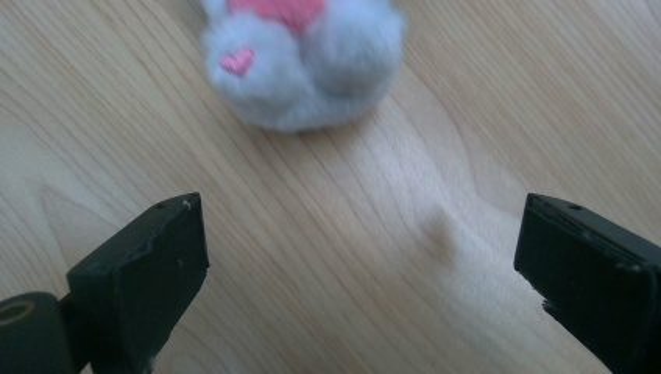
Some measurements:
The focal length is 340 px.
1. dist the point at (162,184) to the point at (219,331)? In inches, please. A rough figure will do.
I'd say 2 in.
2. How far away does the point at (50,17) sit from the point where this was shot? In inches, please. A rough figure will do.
That's 5 in.
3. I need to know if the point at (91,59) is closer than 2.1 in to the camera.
no
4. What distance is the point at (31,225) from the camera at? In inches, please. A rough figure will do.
It's roughly 5 in from the lens.
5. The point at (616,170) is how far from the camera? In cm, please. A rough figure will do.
Looks like 13 cm.
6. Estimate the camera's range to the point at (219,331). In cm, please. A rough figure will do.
It's 12 cm away.
